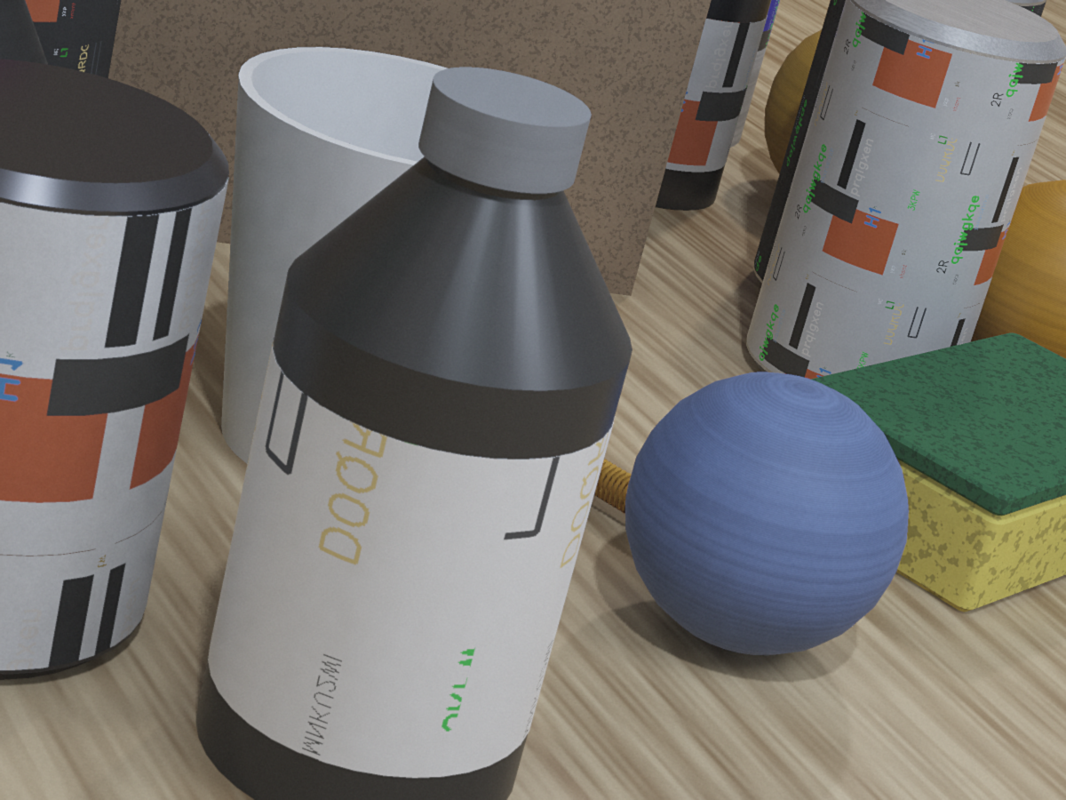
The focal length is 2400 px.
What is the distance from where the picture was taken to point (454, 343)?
431 millimetres

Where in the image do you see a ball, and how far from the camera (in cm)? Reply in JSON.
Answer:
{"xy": [767, 514], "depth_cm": 53.5}

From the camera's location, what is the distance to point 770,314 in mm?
728

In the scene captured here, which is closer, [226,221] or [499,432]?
[499,432]

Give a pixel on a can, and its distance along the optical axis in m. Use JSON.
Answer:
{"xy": [904, 182], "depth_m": 0.690}

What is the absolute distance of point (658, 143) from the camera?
750 mm

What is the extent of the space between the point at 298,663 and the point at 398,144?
0.675 ft

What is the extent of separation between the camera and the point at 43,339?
1.489 feet

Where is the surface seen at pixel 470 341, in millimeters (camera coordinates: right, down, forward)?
(-11, -10, 431)

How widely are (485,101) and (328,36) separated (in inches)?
11.17

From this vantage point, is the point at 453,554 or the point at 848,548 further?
the point at 848,548

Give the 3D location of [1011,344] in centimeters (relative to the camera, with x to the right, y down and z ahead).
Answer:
(14.1, -1.6, 70.9)

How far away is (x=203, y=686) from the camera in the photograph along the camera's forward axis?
1.602 feet

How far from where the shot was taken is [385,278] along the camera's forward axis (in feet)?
1.43

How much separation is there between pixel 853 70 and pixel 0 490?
1.049 feet

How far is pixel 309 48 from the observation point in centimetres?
61.2

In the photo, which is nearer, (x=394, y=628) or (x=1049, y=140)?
(x=394, y=628)

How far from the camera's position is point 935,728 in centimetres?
56.3

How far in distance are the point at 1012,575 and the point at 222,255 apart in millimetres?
255
